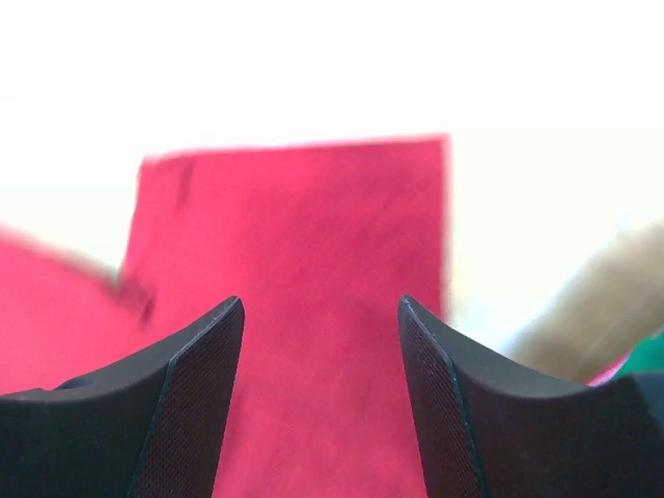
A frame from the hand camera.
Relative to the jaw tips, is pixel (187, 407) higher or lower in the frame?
Lower.
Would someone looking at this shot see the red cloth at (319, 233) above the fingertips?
Yes.
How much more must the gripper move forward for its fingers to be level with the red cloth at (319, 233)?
2.9in.
